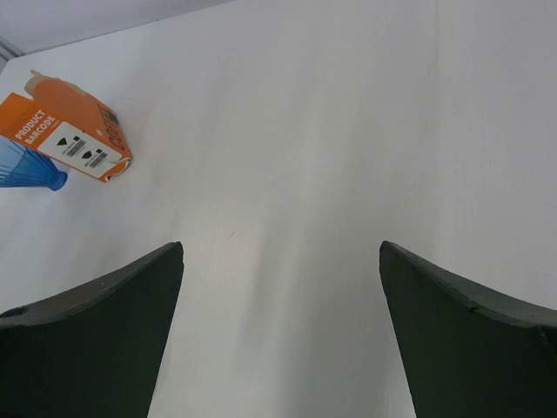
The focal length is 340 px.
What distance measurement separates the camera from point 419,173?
30.3 centimetres

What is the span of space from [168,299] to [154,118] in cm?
40.7

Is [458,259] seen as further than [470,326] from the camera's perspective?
Yes

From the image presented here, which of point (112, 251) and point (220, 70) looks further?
point (220, 70)

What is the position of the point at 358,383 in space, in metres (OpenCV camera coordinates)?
(0.057, 0.130, 0.255)

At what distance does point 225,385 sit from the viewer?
28.9 cm

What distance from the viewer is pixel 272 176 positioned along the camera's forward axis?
36.1 cm

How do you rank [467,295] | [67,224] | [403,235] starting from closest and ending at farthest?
[467,295] → [403,235] → [67,224]

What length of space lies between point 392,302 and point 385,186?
7.66 inches

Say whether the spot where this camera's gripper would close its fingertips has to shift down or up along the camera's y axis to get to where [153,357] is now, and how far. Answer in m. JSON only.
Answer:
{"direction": "down", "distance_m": 0.033}

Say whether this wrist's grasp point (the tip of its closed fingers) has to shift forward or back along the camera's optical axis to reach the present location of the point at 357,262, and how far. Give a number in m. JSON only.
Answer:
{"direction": "forward", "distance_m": 0.142}

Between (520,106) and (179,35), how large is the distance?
0.487 meters

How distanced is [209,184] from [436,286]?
32.6cm

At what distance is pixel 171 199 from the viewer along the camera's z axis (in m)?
0.401

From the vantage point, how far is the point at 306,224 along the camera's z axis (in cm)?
32.4

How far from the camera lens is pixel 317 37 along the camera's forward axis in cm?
42.3

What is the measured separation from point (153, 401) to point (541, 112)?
0.425 m

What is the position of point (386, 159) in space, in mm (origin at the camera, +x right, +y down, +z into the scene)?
(98, -49, 320)

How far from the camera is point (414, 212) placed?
291mm

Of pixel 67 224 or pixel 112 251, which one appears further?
pixel 67 224

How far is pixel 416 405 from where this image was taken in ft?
0.361

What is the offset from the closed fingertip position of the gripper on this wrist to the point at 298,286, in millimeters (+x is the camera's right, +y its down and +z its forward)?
(16, 49, 152)

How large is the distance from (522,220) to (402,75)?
0.611 ft

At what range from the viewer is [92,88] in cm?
57.3

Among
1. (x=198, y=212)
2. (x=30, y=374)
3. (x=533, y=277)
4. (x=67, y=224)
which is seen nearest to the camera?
(x=30, y=374)

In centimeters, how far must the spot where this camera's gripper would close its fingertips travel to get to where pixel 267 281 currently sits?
17.2

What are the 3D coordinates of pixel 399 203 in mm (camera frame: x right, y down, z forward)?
(103, -7, 299)
